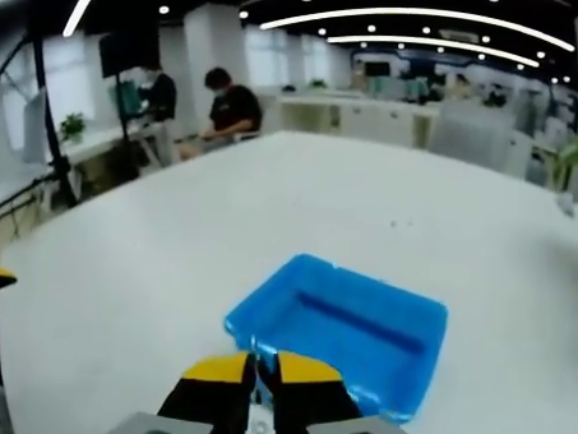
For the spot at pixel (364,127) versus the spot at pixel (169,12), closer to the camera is the spot at pixel (364,127).
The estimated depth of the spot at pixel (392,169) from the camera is 0.70 m.
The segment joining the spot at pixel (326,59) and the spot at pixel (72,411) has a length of 6.55 m.
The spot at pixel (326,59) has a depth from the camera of 5.38 m.
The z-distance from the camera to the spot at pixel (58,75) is 2.37 m.
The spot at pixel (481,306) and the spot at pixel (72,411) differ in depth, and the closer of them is the spot at pixel (72,411).
